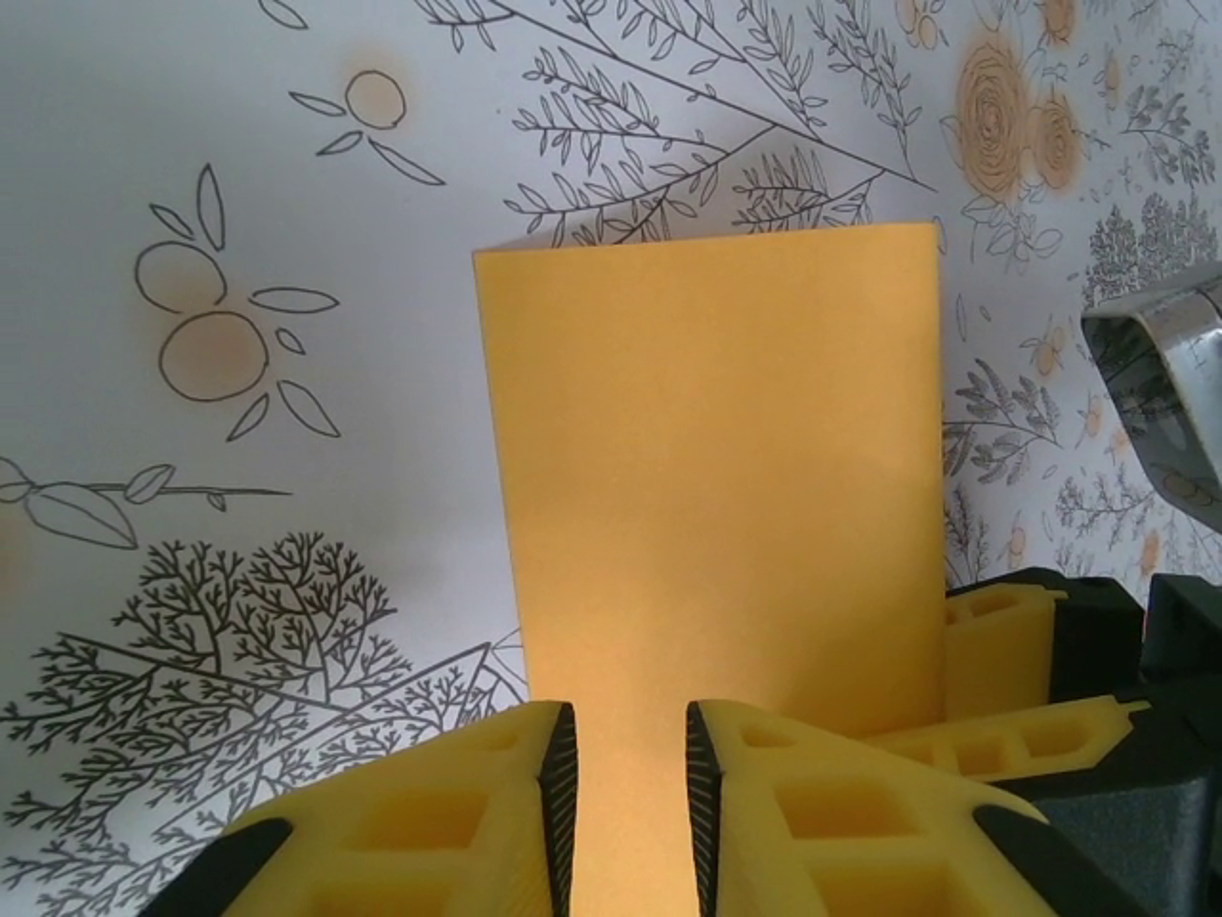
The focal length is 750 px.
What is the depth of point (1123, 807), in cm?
10.1
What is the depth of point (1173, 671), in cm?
14.4
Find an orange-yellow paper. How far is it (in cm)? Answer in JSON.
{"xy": [715, 405], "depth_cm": 12.6}
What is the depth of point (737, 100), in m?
0.147
